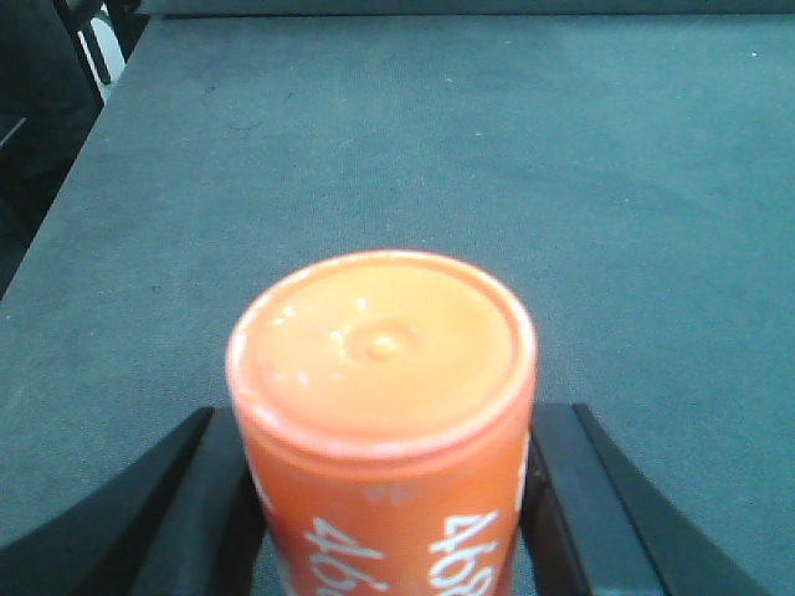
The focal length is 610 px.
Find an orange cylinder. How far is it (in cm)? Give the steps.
Location: (381, 366)
Edge pixels: (239, 423), (528, 423)
Apparent span = 528 - 239 = 289 px
Actual span: about 4.1 cm
Distance from the camera = focal length * actual span / apparent span = 610 * 4.1 / 289 = 8.7 cm
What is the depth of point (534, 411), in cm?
10.2
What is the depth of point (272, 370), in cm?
8.9
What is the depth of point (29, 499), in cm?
38.5
